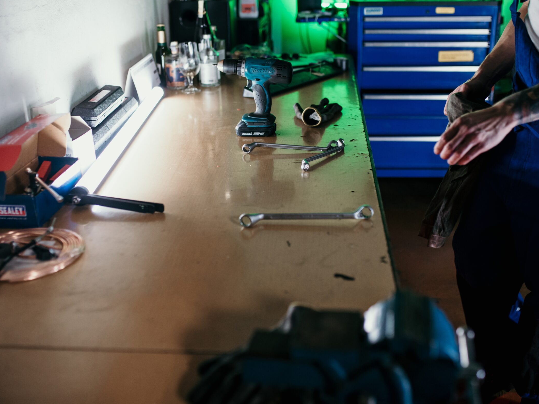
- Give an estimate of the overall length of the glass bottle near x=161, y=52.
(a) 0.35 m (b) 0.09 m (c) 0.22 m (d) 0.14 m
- (c)
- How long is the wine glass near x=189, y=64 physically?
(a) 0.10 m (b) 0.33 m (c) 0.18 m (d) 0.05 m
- (c)
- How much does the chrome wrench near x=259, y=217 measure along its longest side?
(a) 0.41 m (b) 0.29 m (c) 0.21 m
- (b)
